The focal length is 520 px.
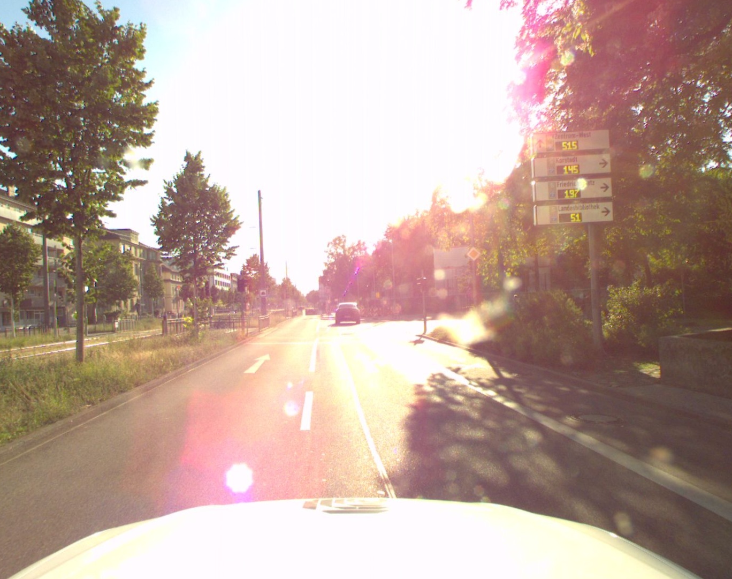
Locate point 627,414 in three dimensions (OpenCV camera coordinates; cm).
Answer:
(348, 166, 713)

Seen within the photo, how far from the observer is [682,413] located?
712cm

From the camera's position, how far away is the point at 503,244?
22376 mm

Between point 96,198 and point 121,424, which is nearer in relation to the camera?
point 121,424

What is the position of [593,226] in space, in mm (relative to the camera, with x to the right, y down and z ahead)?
(6576, -1783, 15608)

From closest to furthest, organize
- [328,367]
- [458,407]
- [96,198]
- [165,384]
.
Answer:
[458,407]
[96,198]
[165,384]
[328,367]

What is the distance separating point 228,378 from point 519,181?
13.9 m

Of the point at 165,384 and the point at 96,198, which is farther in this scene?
the point at 165,384

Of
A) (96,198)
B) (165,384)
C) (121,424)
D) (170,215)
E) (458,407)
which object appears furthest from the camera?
(170,215)

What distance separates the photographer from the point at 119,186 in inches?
394

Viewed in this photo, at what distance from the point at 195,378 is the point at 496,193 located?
18.9m

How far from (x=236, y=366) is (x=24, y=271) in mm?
21897

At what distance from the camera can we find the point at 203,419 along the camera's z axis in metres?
7.00

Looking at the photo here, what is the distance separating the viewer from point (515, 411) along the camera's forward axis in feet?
24.3

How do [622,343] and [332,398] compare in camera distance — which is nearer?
[332,398]

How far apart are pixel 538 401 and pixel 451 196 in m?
16.4

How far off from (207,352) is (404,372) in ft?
23.0

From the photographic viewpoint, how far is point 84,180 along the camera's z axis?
9.63 meters

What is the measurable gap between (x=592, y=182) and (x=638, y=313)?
12.3 ft

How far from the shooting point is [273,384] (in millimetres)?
10094

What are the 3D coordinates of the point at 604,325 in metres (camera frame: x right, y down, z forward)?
(6.78, 1.04, 15.29)

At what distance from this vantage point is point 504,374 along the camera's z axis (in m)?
11.5

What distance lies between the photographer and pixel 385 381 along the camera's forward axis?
1048cm
